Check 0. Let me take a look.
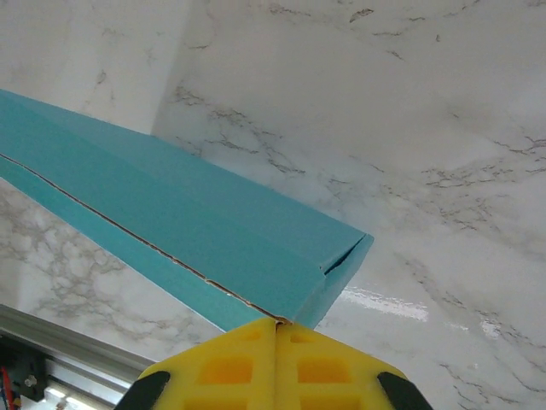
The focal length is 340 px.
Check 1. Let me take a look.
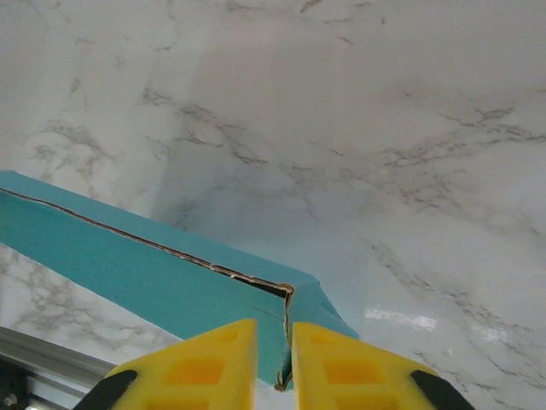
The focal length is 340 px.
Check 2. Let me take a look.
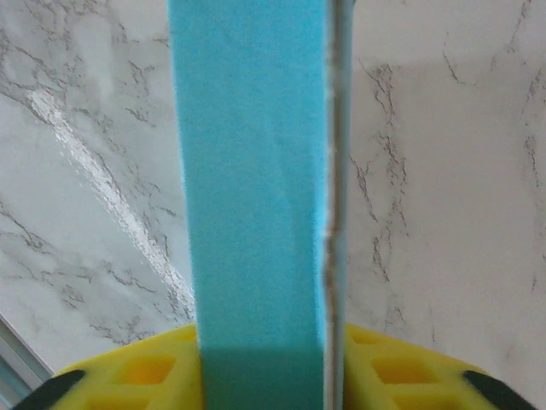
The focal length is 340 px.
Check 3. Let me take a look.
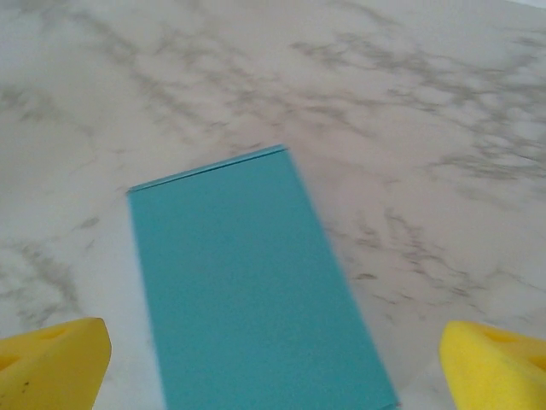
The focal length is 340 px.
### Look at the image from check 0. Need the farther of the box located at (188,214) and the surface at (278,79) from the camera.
surface at (278,79)

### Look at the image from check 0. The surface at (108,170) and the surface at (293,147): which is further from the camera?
surface at (293,147)

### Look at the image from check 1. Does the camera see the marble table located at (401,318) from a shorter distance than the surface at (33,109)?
yes

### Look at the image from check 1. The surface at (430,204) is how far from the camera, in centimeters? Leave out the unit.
20.6

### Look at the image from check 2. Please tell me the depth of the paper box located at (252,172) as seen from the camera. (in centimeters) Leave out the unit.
6.3

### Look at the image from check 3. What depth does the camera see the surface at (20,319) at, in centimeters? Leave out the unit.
23.9

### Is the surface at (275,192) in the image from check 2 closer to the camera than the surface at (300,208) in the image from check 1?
yes

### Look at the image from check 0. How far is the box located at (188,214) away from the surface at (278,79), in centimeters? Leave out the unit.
15.1

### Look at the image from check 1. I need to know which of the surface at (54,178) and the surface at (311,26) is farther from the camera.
surface at (54,178)

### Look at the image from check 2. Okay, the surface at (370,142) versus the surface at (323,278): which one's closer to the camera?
surface at (323,278)

